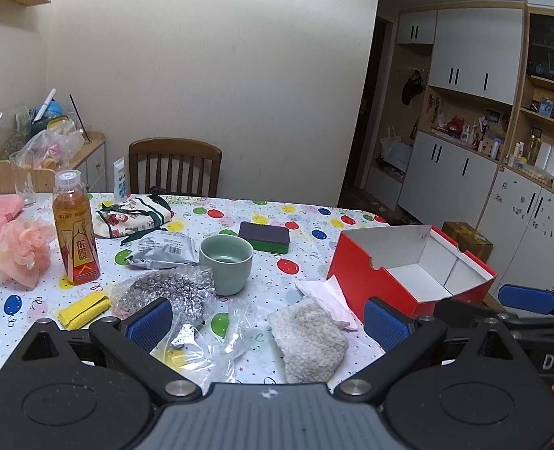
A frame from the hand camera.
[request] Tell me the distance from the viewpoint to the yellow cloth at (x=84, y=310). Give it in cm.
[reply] That's 34 cm.
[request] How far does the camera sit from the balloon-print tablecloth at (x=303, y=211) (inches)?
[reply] About 32 in.
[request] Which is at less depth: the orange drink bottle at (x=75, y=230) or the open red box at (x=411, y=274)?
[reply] Pretty sure it's the orange drink bottle.
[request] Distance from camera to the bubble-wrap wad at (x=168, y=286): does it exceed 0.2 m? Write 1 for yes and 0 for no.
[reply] 1
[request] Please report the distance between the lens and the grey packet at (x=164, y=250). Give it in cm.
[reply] Looks like 49 cm.
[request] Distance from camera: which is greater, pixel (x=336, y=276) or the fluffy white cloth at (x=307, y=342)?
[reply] Looks like pixel (x=336, y=276).
